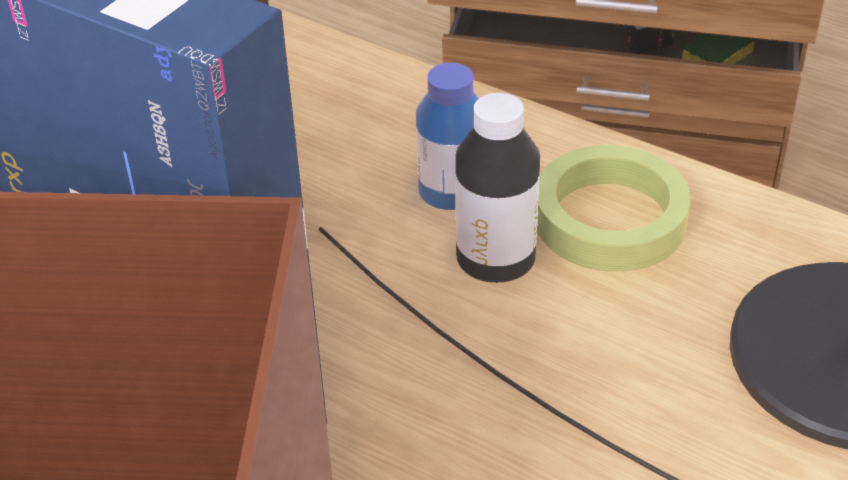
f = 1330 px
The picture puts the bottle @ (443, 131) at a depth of 0.872m.
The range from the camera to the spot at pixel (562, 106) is 2.288m.
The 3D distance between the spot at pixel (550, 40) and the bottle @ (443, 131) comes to 1.449m.
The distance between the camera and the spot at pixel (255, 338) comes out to 0.649m.
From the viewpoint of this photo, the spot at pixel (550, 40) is 2.280m away.
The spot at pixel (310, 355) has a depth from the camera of 0.631m.
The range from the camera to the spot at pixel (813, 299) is 0.826m.
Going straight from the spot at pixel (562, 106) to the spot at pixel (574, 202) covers 1.390m.
